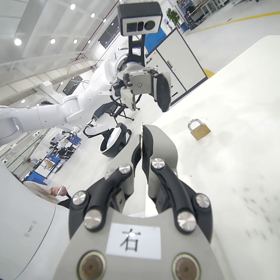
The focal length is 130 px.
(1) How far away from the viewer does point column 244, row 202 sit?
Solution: Somewhere near 0.20 meters.
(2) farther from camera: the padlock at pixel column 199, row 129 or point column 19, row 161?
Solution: That would be point column 19, row 161.
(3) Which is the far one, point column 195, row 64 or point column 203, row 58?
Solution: It would be point column 203, row 58.
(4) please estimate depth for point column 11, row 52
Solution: Looks like 3.22 meters.
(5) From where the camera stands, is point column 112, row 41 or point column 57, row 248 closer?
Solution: Pretty sure it's point column 57, row 248.
